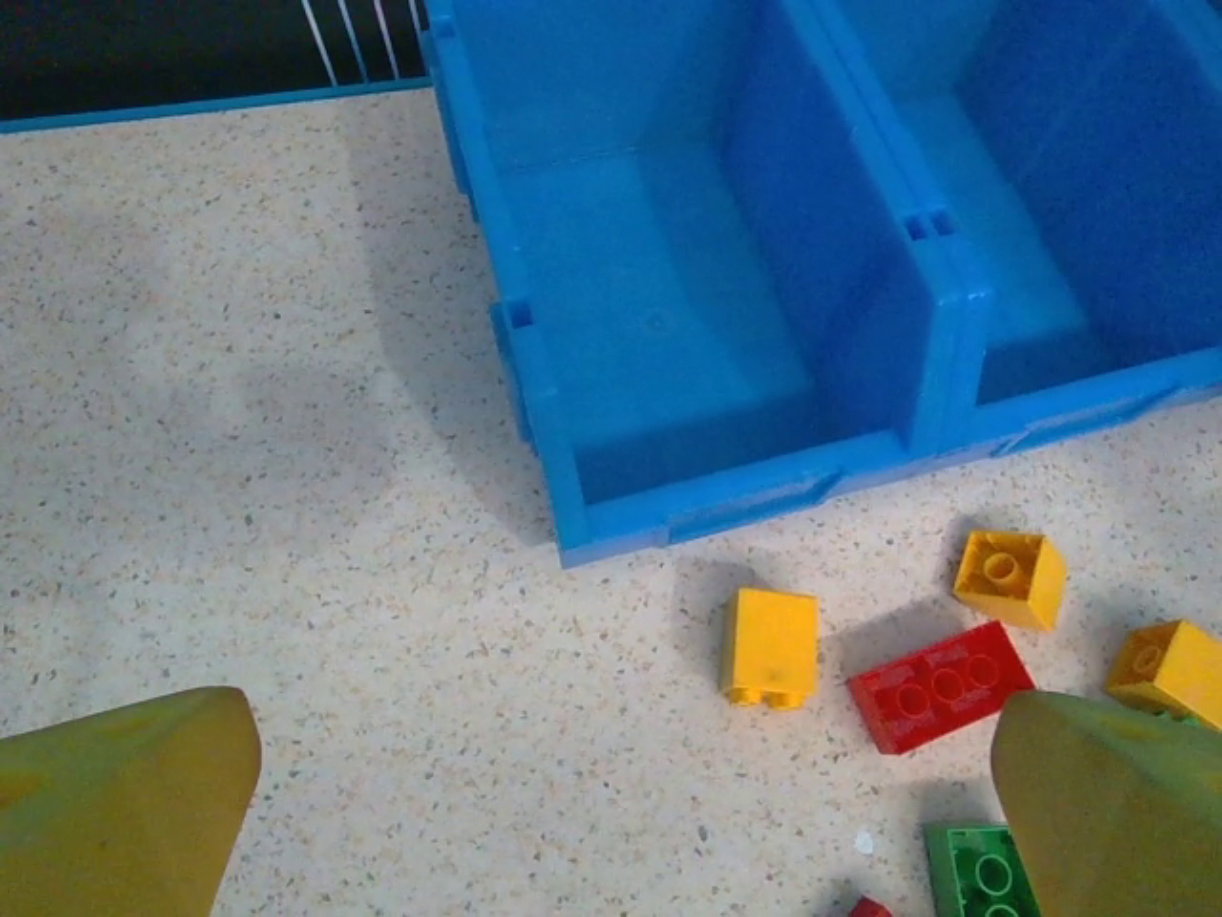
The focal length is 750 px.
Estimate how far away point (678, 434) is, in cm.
34.6
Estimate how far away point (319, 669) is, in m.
0.306
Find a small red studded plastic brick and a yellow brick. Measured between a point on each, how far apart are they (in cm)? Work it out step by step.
Small red studded plastic brick: at (957, 682), depth ~ 29.0 cm
Yellow brick: at (770, 648), depth ~ 28.5 cm
Difference across the image ~ 7.6 cm
Depth difference = 29.0 - 28.5 = 0.5 cm
Straight-line distance = sqrt(difference across the image**2 + depth difference**2) = sqrt(7.6**2 + 0.5**2) = 7.6 cm
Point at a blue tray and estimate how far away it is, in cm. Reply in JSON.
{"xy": [821, 249], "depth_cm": 31.0}
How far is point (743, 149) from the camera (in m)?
0.363
